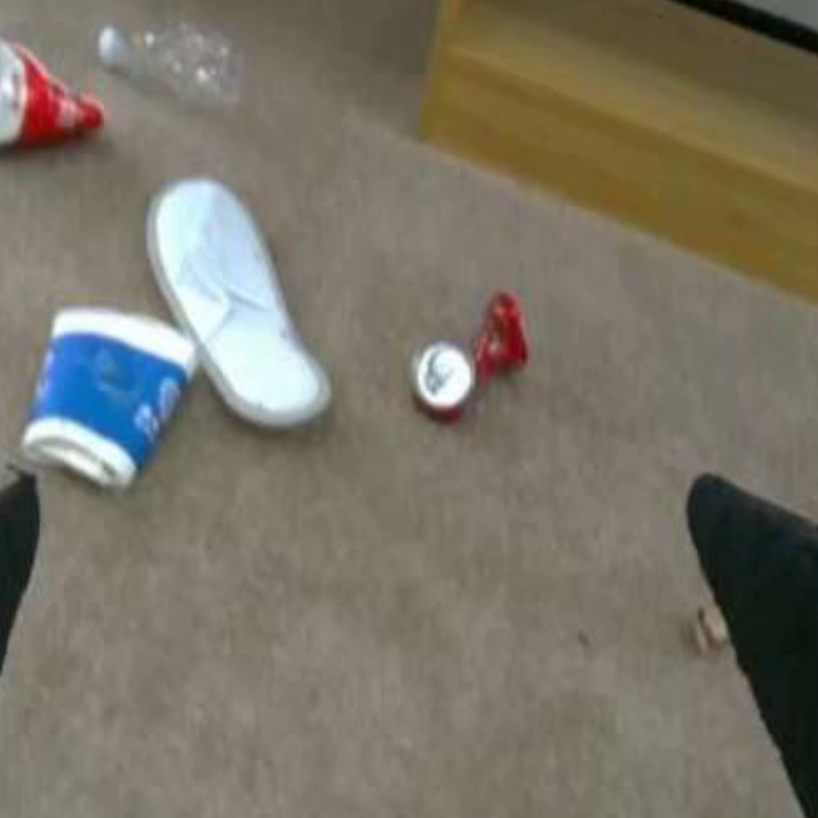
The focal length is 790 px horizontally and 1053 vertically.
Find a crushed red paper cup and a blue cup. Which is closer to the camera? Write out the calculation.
Crushed red paper cup: pixel (7, 99), depth ≈ 73.8 cm
Blue cup: pixel (117, 371), depth ≈ 59.1 cm
Comparison: 59.1 < 73.8
Closer: blue cup
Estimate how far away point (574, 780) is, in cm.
49.6
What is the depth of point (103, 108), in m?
0.848
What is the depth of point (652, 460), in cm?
68.2
